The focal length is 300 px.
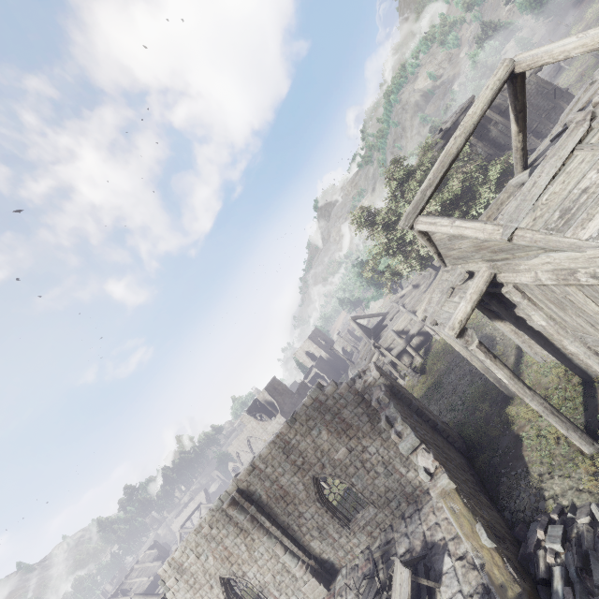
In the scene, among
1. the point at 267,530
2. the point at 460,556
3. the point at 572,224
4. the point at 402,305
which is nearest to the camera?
the point at 572,224

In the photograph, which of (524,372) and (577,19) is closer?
(524,372)

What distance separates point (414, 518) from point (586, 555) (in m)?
7.61

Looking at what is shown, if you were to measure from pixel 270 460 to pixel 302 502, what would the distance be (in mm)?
2682

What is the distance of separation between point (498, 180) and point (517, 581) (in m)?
19.0

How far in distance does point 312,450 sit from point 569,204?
45.8 feet

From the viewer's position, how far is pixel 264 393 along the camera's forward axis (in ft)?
165

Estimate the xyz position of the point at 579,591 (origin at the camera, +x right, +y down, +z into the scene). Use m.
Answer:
(6.15, 6.42, 6.57)

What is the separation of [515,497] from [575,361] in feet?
16.8

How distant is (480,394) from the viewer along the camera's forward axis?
50.8 feet

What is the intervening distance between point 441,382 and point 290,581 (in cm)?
1450

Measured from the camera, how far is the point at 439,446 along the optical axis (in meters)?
11.9

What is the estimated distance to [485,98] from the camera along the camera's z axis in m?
8.35

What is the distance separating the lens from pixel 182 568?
668 inches

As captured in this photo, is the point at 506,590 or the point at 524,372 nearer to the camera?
the point at 506,590

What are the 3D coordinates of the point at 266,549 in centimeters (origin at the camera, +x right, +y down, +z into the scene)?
(-177, 1336, 1598)

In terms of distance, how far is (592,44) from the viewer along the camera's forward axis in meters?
6.60

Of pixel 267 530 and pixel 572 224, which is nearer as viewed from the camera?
pixel 572 224

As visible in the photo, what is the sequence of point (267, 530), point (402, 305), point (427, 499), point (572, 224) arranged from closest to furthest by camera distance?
1. point (572, 224)
2. point (427, 499)
3. point (267, 530)
4. point (402, 305)

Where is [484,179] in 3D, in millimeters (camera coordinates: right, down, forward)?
(11775, -7661, 19078)

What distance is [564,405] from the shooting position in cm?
1077

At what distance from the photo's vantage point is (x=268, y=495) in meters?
15.7

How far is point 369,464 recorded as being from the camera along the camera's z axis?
14500 mm
